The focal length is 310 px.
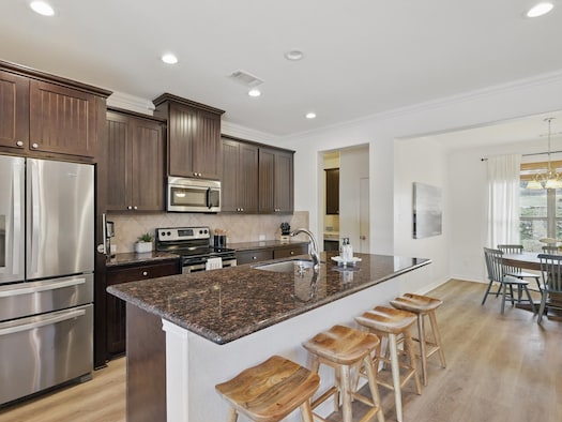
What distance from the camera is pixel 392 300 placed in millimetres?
2782

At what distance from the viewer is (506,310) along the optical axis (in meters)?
4.61

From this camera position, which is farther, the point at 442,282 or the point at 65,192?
the point at 442,282

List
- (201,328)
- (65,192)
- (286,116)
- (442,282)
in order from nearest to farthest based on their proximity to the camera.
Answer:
(201,328), (65,192), (286,116), (442,282)

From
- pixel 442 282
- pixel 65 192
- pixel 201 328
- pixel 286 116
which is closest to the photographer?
pixel 201 328

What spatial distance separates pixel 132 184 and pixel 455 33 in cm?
314

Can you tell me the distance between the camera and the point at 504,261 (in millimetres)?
4489

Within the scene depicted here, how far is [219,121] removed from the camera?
13.1 feet

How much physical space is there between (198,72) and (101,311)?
7.59 feet

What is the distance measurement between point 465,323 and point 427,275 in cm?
159

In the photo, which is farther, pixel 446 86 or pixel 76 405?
pixel 446 86

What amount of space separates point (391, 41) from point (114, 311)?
3234 mm

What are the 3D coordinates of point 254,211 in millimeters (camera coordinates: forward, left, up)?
(4622, 415, -9)

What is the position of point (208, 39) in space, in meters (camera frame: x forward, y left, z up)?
(2.34, 0.56, 1.32)

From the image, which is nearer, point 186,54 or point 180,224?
point 186,54

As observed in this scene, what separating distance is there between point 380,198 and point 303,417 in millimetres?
3463

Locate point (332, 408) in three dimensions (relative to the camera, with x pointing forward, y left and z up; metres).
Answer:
(2.12, -0.34, -1.33)

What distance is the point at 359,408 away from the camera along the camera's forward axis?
2176mm

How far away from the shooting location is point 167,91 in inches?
130

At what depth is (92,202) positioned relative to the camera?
244cm

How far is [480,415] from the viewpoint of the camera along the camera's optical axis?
86.0 inches

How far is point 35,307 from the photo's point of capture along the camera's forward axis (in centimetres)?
210

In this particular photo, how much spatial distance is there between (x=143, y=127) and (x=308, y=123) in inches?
94.7
